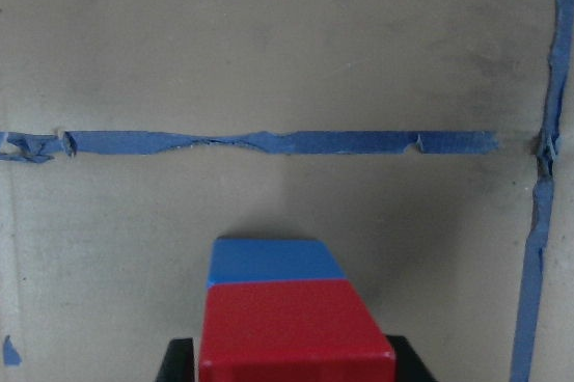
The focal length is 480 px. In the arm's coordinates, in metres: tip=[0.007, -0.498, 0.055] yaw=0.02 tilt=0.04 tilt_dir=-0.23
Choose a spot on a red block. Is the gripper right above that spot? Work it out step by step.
Red block: pixel (296, 361)
Spot straight below the gripper: (286, 361)
Gap right in the picture ≈ -0.002 m
Gap up in the picture ≈ 0.017 m
Picture right, in the arm's axes = (cos(yaw), sin(yaw)) = (cos(0.02), sin(0.02)) = (1.000, 0.020)
Picture up, in the arm's axes = (-sin(yaw), cos(yaw)) = (-0.020, 1.000)
Move = gap right · picture right + gap up · picture up = -0.002 · (1.000, 0.020) + 0.017 · (-0.020, 1.000) = (-0.002, 0.017) m
New position = tip + move = (0.007, -0.498) + (-0.002, 0.017) = (0.005, -0.481) m
Distance to move = √((-0.002)² + 0.017²) = 0.017 m
Lined up (within 0.02 m)? 0.017 < 0.02, so yes
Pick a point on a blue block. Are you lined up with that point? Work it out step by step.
Blue block: pixel (241, 261)
Spot straight below the gripper: (286, 361)
Gap right in the picture ≈ -0.014 m
Gap up in the picture ≈ 0.026 m
Picture right, in the arm's axes = (cos(yaw), sin(yaw)) = (cos(0.02), sin(0.02)) = (1.000, 0.020)
Picture up, in the arm's axes = (-sin(yaw), cos(yaw)) = (-0.020, 1.000)
Move = gap right · picture right + gap up · picture up = -0.014 · (1.000, 0.020) + 0.026 · (-0.020, 1.000) = (-0.015, 0.026) m
New position = tip + move = (0.007, -0.498) + (-0.015, 0.026) = (-0.008, -0.472) m
Distance to move = √((-0.015)² + 0.026²) = 0.030 m
Lined up (within 0.02 m)? 0.030 ≥ 0.02, so no
